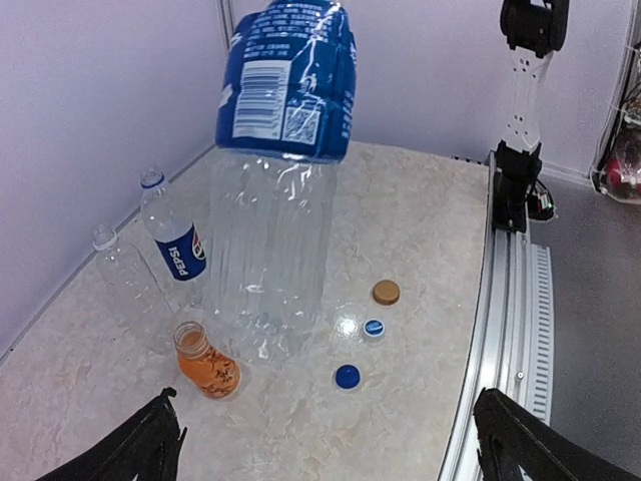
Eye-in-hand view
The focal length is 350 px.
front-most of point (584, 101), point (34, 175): point (34, 175)
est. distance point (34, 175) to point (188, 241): 37 cm
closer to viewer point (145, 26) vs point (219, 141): point (219, 141)
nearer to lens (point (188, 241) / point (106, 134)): point (188, 241)
